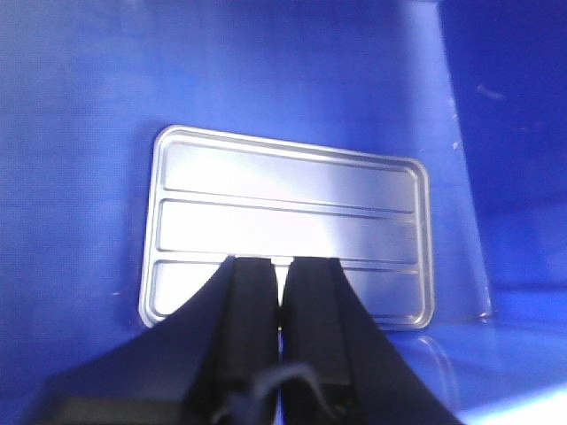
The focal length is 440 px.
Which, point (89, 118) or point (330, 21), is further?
point (330, 21)

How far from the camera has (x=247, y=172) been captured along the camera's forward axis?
1.078 feet

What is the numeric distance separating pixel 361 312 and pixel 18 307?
243 mm

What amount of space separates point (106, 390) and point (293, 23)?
37.4 cm

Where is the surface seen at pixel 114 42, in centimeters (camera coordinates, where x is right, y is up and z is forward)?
(-11.2, 10.6, 31.5)

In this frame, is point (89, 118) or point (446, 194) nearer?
point (89, 118)

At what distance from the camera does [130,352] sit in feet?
0.213

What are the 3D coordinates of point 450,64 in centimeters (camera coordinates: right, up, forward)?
(16.7, 12.1, 42.2)

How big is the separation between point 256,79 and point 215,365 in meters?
0.314

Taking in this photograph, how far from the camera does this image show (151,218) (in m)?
0.288

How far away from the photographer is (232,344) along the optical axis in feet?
0.245

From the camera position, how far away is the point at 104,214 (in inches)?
11.29

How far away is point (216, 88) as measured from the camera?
339 millimetres

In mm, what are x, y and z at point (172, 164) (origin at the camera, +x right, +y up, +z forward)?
(-69, 19, 303)

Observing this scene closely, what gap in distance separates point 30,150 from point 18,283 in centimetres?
8.4

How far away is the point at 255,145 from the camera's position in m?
0.330

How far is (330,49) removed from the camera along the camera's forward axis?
1.300ft

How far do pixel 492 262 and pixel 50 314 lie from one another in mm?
340

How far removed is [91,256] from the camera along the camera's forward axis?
0.280 meters

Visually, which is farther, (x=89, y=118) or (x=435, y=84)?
(x=435, y=84)

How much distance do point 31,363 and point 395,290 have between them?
0.253 metres
